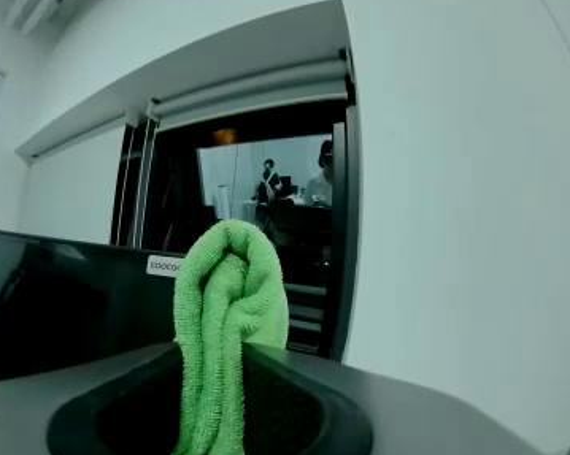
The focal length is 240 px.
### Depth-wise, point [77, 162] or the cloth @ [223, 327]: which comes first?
I'd say the cloth @ [223, 327].

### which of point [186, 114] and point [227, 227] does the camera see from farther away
My answer is point [186, 114].

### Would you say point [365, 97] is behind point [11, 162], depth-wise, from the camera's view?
No

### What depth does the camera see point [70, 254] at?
11.1 cm.

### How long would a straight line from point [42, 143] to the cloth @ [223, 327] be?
It's about 182.8 cm.

